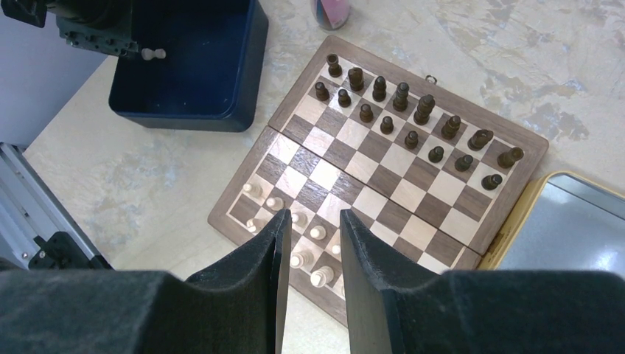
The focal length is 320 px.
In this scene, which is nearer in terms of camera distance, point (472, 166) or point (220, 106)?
point (472, 166)

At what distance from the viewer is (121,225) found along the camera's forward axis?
17.65 inches

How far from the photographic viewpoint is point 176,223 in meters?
0.433

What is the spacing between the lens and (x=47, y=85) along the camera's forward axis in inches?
19.73

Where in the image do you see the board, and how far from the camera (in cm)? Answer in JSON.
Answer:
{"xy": [383, 180], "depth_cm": 36.3}

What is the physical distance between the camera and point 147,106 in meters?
0.467

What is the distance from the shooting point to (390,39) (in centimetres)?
41.8

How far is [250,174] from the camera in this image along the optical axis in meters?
0.396

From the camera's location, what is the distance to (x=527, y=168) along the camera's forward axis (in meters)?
0.336

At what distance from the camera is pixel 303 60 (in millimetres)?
437

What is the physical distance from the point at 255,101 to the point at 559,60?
377 mm

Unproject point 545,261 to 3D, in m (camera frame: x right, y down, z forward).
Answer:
(0.243, 0.085, 0.340)

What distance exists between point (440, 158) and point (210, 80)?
331 millimetres

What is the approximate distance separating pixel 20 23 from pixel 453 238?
0.618m

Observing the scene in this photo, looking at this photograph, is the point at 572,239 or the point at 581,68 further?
the point at 581,68

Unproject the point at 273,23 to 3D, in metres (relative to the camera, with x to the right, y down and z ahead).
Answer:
(-0.064, -0.227, 0.456)

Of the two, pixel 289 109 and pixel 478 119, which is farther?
pixel 289 109

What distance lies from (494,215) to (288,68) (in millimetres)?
315
